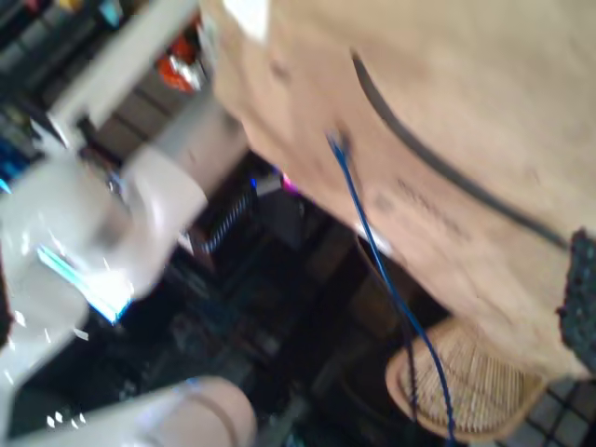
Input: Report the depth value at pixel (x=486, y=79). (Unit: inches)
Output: Somewhere near 14.2 in.
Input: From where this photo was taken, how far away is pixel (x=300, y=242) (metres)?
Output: Depth: 2.144 m.
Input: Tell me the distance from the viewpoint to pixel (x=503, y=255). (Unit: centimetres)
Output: It's roughly 53.6 cm from the lens.
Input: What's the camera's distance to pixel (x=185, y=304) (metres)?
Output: Around 2.947 m.
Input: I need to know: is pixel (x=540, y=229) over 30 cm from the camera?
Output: yes
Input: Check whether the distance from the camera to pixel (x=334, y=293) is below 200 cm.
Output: no
